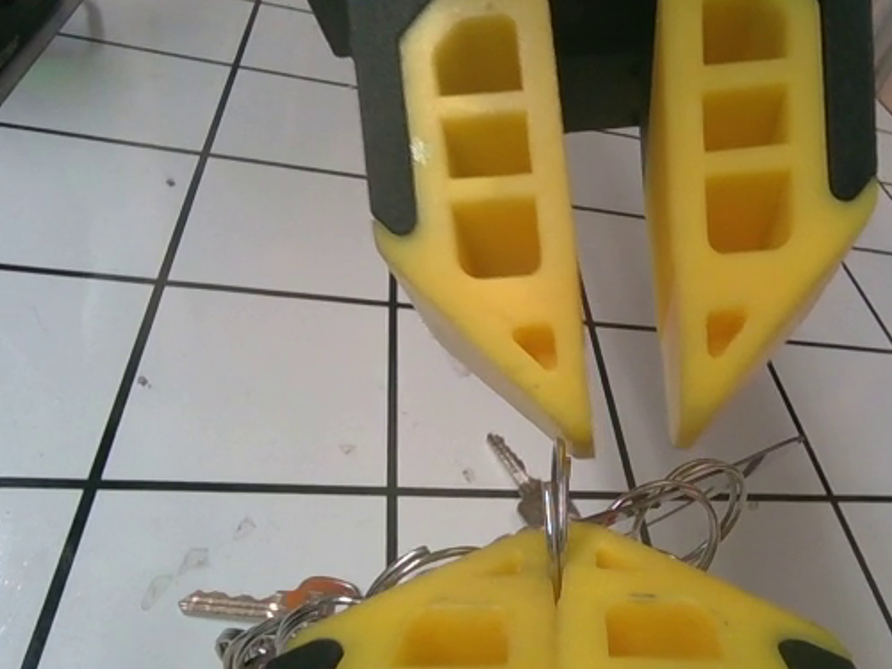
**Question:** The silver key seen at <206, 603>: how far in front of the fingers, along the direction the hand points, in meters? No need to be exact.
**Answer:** Around 0.09 meters forward.

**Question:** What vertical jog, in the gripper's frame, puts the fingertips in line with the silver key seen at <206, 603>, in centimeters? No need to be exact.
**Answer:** Shift 11 centimeters down.

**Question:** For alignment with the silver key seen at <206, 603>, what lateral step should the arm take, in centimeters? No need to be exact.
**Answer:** That's 11 centimeters to the left.

